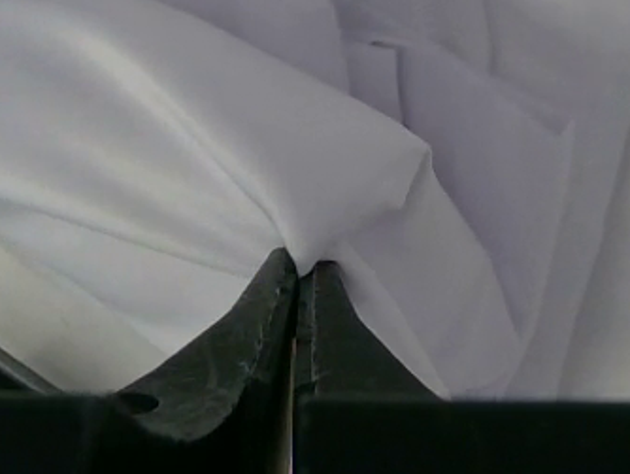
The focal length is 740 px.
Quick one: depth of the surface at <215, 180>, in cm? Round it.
16 centimetres
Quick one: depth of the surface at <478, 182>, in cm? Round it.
23 centimetres
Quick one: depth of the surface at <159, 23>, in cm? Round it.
17 centimetres
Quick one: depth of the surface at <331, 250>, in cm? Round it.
15 centimetres
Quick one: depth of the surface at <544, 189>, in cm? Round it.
22 centimetres
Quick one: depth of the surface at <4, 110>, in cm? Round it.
18 centimetres
